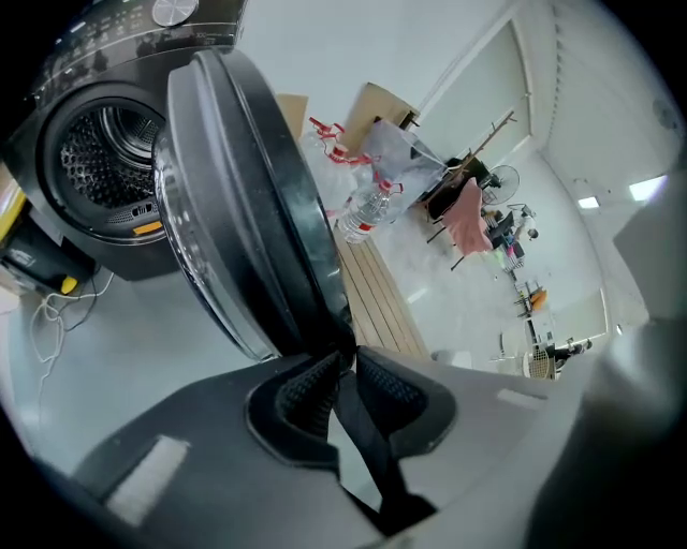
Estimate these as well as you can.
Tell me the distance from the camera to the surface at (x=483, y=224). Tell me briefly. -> I'd say 1.61 m.
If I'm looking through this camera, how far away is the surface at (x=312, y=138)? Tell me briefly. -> 0.65 m or so.
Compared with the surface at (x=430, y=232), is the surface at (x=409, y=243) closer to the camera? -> Yes.
